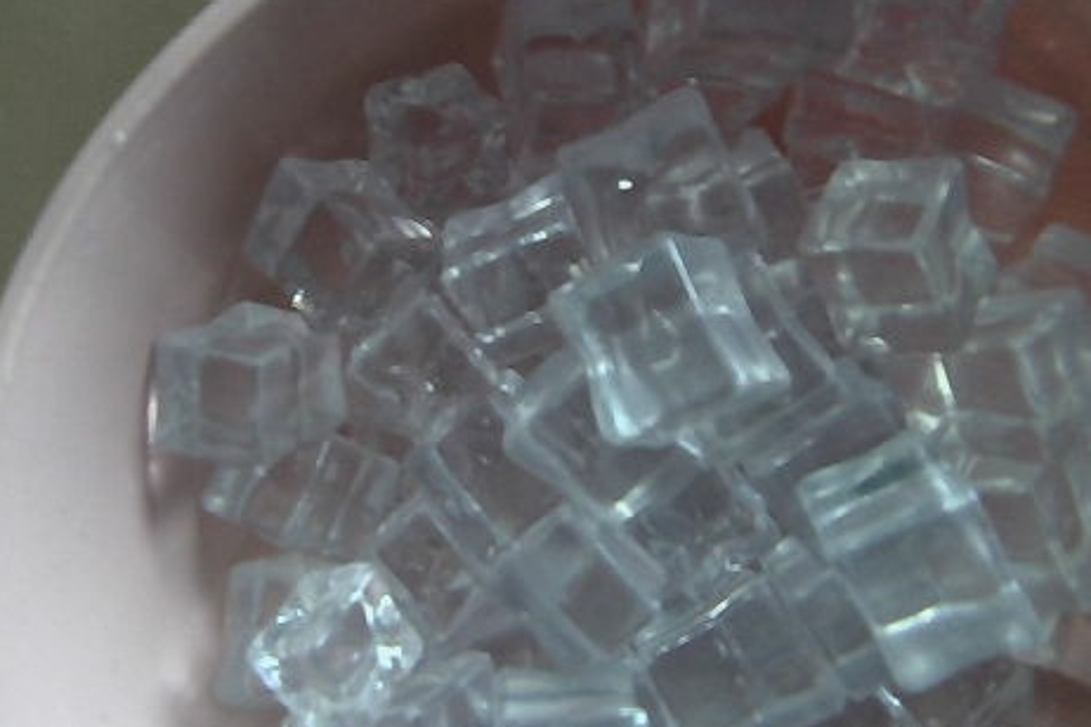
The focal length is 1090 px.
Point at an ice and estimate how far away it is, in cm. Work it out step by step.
Pixel: (249, 381)
Endpoints: (154, 382), (341, 382)
Span in pixels = 341 - 154 = 187 px
Actual span: about 3.0 cm
Distance = focal length * actual span / span in pixels = 1090 * 3.0 / 187 = 17.5 cm
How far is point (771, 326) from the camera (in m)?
0.169
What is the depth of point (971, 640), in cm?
14.8
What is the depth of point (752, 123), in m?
0.174
